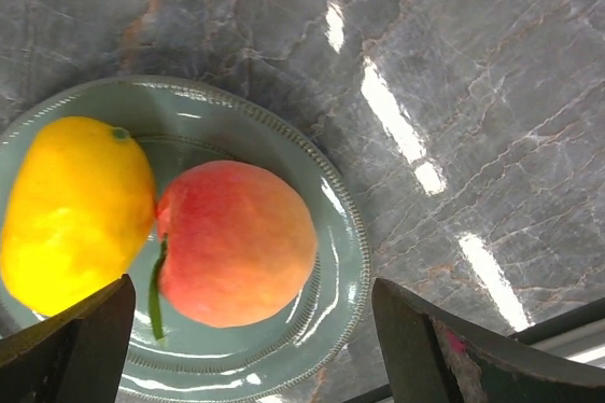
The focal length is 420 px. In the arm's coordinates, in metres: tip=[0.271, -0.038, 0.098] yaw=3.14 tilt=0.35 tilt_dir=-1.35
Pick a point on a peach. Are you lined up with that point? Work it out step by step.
Peach: at (233, 239)
Where the gripper would land: (255, 273)
Gap right in the image ≈ -0.008 m
Gap up in the image ≈ 0.012 m
Image right, in the arm's axes = (cos(yaw), sin(yaw)) = (cos(3.14), sin(3.14)) = (-1.000, 0.002)
Image up, in the arm's axes = (-sin(yaw), cos(yaw)) = (-0.002, -1.000)
Move = gap right × image right + gap up × image up = -0.008 × (-1.000, 0.002) + 0.012 × (-0.002, -1.000) = (0.008, -0.012) m
Target = tip + move = (0.271, -0.038) + (0.008, -0.012) = (0.279, -0.050) m
Distance to move = √(0.008² + (-0.012)²) = 0.014 m
Lined up (within 0.02 m)? 0.014 < 0.02, so yes
